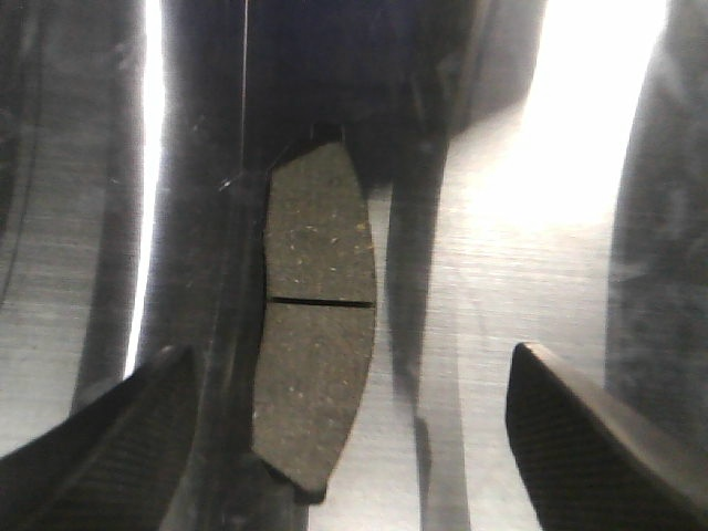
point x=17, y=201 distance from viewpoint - 0.161 meters
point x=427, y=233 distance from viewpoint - 0.173 meters
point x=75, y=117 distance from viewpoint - 0.166 meters
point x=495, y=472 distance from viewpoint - 0.168 meters
